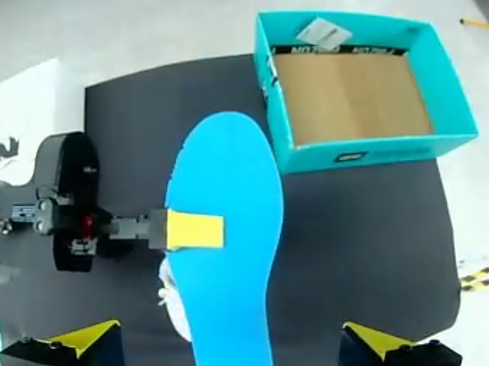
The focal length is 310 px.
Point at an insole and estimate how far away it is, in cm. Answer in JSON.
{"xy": [225, 175], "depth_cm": 22.9}
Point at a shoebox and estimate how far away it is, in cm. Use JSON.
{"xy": [361, 88], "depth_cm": 60.2}
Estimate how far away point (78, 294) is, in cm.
58.2
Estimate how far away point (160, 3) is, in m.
1.52
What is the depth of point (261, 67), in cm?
53.8
